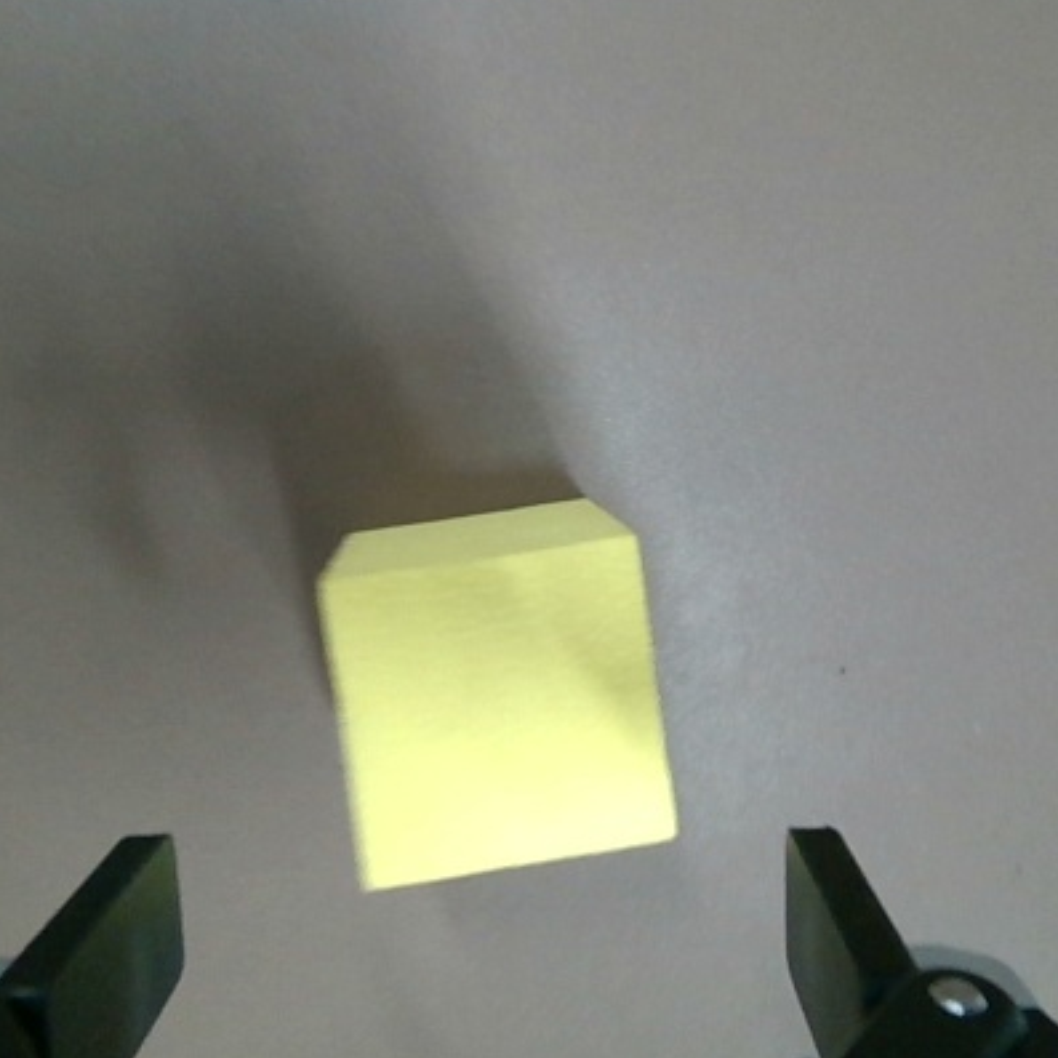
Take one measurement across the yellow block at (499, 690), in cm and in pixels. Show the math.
Actual size ≈ 6.0 cm
Opposite edges: (337, 716), (653, 667)
Size in the image = √((653 − 337)² + (716 − 667)²) = 320 px
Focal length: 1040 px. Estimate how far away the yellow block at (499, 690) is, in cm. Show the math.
Depth = focal length × actual size / size in the image = 1040 × 6.0 / 320 = 19.5 cm
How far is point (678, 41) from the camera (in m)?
0.245
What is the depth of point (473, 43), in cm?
24.0
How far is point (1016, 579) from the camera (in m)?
0.263
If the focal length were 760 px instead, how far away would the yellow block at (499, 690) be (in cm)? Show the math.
Depth = focal length × actual size / size in the image = 760 × 6.0 / 320 = 14.2 cm
